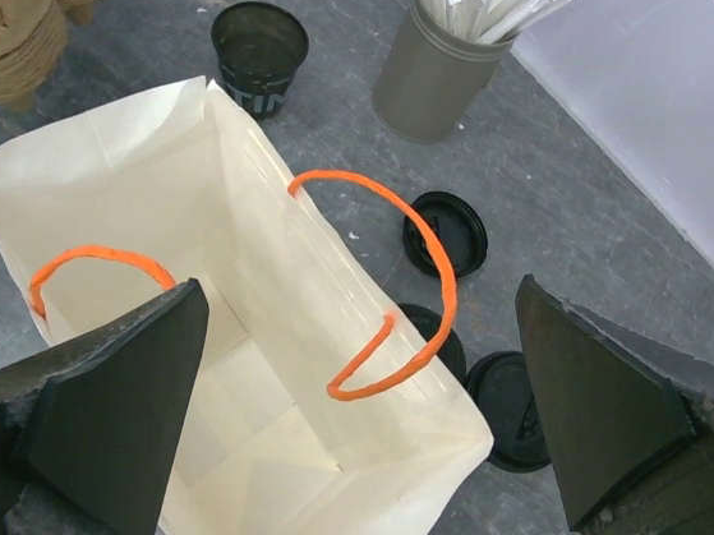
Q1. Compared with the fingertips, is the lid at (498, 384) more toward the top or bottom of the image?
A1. bottom

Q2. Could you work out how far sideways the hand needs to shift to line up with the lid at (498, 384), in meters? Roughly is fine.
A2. right: 0.10

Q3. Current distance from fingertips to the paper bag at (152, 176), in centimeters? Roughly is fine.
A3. 18

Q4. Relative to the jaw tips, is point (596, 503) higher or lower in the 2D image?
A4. lower

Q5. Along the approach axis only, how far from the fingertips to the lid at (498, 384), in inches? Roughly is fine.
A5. 4

